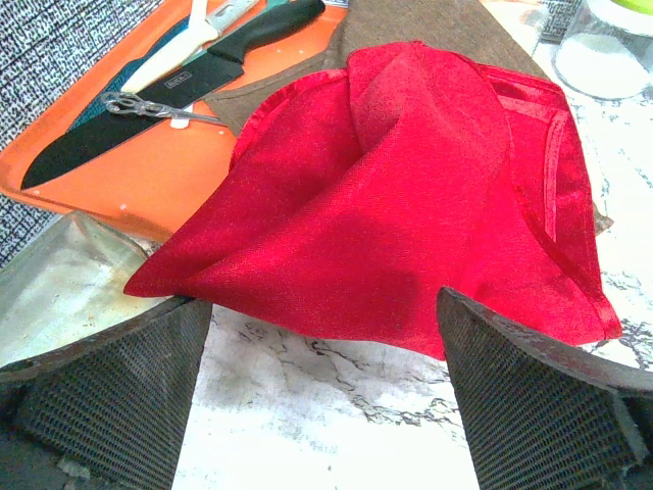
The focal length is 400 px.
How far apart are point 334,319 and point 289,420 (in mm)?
73

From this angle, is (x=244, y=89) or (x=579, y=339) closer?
(x=579, y=339)

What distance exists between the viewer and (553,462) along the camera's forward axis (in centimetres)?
7.4

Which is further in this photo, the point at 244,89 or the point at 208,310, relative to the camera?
the point at 244,89

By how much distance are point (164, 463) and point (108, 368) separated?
4.5 centimetres

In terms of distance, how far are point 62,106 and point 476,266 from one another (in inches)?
12.91

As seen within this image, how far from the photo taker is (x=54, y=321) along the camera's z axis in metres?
0.211

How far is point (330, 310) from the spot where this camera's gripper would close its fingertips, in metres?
0.013

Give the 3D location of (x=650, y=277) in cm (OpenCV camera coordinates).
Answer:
(20.7, 1.9, 25.2)

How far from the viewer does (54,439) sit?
2.62 inches

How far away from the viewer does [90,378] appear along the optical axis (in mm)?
76

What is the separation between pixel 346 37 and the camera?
332 millimetres

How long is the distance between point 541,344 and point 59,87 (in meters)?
0.367

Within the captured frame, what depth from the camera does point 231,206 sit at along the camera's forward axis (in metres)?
0.172

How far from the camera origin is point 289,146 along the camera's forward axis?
0.650 feet

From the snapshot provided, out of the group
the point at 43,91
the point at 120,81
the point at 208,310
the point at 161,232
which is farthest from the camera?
the point at 120,81

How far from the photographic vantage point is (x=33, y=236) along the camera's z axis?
316 millimetres

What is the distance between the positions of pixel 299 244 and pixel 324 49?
0.969ft

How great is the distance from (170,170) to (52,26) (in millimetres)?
142

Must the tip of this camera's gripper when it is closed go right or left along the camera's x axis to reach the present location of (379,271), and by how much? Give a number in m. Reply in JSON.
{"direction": "right", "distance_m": 0.027}

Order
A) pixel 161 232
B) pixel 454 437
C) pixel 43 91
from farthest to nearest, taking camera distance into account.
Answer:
1. pixel 43 91
2. pixel 161 232
3. pixel 454 437

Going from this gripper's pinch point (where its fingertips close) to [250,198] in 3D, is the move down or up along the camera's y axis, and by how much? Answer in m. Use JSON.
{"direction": "up", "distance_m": 0.039}

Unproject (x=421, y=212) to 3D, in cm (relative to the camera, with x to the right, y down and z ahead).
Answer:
(3.9, -1.4, 16.4)

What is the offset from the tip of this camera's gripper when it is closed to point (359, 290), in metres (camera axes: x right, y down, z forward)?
(0.020, 0.000, 0.011)

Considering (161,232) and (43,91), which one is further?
(43,91)

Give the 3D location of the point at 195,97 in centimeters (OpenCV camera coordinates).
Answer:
(-10.7, -12.2, 32.6)

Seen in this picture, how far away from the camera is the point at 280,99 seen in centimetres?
27.1
